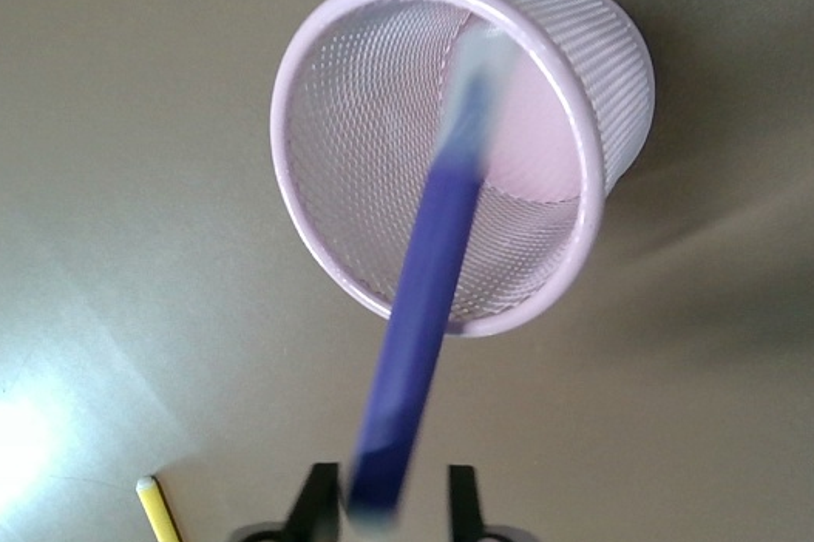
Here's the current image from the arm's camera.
[request] Tell me the horizontal and vertical moves to align the end effector with the dark purple pen. No need to be exact.
[reply] 0 inches to the right, 2 inches up.
